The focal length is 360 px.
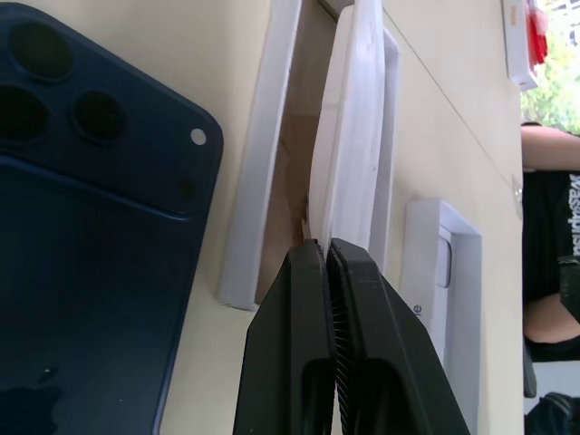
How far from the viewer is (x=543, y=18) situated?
0.505 metres

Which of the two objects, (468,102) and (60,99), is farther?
(468,102)

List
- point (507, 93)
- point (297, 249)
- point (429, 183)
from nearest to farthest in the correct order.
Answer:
point (297, 249), point (429, 183), point (507, 93)

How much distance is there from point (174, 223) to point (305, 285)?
0.066 metres

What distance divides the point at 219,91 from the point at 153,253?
71mm

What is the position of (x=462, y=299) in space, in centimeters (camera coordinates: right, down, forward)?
(14.4, 6.6, 29.5)

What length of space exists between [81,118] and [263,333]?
0.083m

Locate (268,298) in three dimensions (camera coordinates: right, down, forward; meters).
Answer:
(-0.004, 0.016, 0.071)

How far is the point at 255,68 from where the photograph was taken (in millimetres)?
157

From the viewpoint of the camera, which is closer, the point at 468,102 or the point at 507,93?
the point at 468,102

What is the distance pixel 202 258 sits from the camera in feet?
0.439

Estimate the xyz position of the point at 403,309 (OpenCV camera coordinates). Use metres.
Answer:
(0.022, 0.017, 0.069)

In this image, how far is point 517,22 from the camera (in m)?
0.475

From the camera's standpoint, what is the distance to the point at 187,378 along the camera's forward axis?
126mm

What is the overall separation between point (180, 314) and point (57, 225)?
4.6cm

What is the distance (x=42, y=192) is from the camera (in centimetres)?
9.4

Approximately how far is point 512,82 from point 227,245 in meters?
0.562

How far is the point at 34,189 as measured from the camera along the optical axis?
0.305 ft

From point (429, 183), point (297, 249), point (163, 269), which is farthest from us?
point (429, 183)

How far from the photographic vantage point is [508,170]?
1.597 ft

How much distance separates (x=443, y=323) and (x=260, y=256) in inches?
8.12

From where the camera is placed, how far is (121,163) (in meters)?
0.109

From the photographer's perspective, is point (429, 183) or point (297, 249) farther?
point (429, 183)
